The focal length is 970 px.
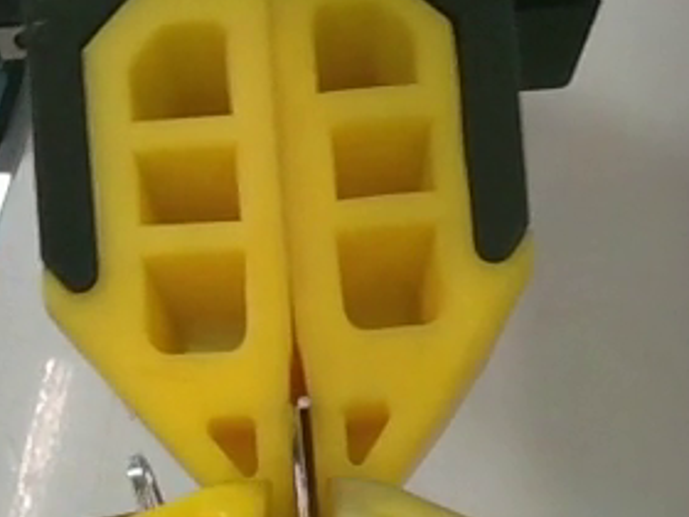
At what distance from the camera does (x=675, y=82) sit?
370 mm

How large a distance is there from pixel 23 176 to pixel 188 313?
26.5 cm

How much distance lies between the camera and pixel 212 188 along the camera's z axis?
10.5 centimetres

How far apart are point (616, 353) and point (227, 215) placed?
23.2cm

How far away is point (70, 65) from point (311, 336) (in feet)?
0.126

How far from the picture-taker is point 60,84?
101 millimetres

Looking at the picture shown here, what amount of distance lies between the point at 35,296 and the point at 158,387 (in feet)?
0.793

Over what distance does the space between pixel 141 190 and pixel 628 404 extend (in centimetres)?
23.8

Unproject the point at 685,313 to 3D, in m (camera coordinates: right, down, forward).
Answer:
(0.110, 0.017, 0.322)

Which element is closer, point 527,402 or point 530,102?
point 527,402

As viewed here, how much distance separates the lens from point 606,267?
331 mm

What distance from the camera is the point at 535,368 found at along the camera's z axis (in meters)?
0.312

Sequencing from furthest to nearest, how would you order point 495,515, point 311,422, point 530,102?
point 530,102 → point 495,515 → point 311,422

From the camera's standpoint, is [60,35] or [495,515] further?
[495,515]

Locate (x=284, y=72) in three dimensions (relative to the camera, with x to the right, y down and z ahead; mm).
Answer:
(-6, -20, 102)

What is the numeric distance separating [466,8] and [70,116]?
44 mm

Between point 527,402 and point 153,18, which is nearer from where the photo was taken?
point 153,18

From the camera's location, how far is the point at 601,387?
1.014 ft

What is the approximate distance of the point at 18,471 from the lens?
295 mm

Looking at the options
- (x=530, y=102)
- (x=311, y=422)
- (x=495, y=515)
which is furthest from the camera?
(x=530, y=102)

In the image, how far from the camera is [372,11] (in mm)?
104

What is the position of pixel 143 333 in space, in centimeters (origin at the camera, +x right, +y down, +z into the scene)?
(-2.1, 0.8, 9.9)

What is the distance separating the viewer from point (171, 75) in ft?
0.349
